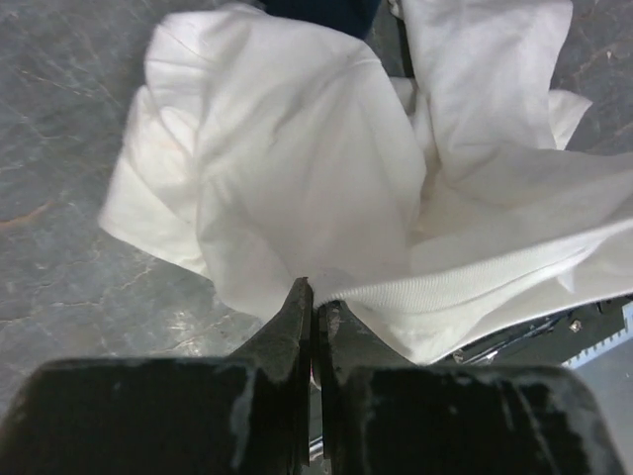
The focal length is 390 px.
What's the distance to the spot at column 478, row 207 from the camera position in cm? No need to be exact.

23 centimetres

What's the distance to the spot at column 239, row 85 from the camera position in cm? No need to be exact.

19 centimetres

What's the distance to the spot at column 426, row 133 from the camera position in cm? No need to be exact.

25 centimetres

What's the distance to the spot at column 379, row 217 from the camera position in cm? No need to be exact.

18 centimetres

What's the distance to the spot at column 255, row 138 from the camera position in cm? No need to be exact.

19 centimetres

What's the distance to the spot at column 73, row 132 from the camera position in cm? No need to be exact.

23 centimetres

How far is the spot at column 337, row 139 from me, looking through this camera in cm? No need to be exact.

19 centimetres

